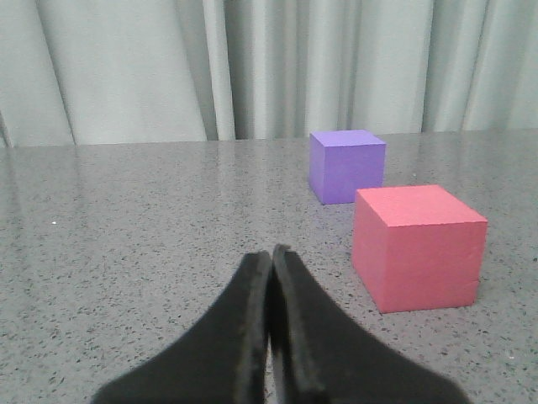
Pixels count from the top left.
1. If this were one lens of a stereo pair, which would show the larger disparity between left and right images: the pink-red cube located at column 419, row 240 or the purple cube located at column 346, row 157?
the pink-red cube
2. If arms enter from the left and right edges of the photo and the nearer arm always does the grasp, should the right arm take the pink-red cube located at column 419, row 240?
yes
